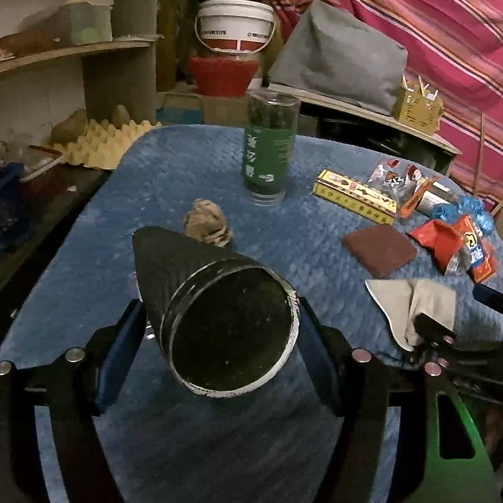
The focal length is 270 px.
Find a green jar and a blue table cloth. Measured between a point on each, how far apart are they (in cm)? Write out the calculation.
Green jar: pixel (273, 113), depth ≈ 24.5 cm
Blue table cloth: pixel (187, 457), depth ≈ 11.6 cm
Offset in the image plane ≈ 26.6 cm
Depth offset = 24.5 − 11.6 = 12.9 cm
Total distance = √(offset in the image plane² + depth offset²) = √(26.6² + 12.9²) = 29.6 cm
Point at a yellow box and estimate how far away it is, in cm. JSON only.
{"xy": [342, 190], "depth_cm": 32.1}
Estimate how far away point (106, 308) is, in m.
0.196
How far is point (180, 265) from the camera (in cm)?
10.1
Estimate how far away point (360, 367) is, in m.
0.062
